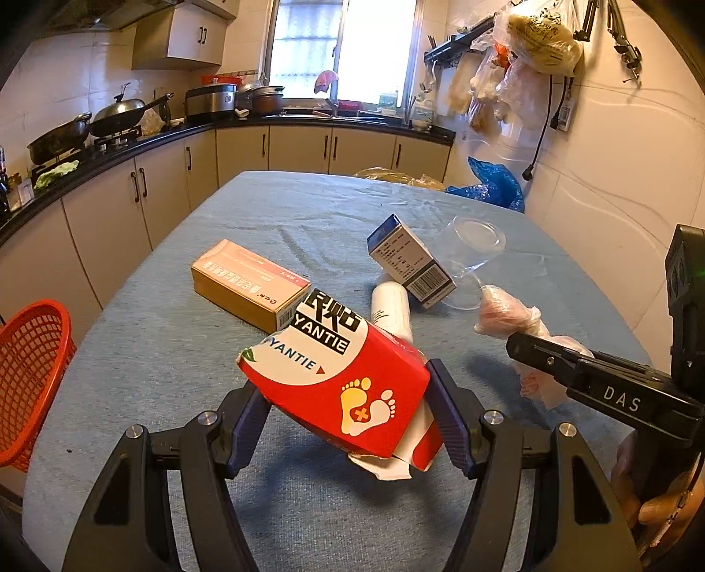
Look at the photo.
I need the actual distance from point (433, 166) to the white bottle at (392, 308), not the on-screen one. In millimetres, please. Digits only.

1544

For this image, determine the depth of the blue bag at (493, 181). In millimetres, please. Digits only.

811

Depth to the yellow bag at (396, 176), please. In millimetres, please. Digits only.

963

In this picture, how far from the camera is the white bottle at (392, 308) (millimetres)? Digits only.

193

